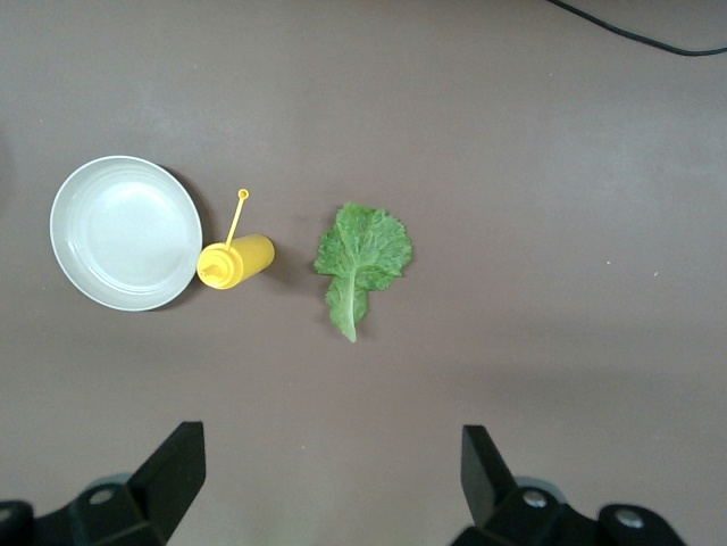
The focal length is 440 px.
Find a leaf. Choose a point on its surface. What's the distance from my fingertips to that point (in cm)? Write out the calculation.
Where the fingertips would meet: pixel (337, 435), depth ≈ 16.4 cm
Leaf: pixel (365, 250), depth ≈ 56.0 cm
Forward = object depth - fingertip depth = 56.0 - 16.4 = 39.6 cm
Right of the fingertips ≈ 0.9 cm
Down from the fingertips ≈ -9.0 cm
Distance = √(forward² + right² + down²) = √(39.6² + 0.9² + (-9.0)²) = 40.6 cm
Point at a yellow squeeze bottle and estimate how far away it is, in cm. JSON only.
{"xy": [228, 262], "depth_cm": 43.4}
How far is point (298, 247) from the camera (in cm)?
58.4
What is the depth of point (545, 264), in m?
0.58
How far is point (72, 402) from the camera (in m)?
0.63
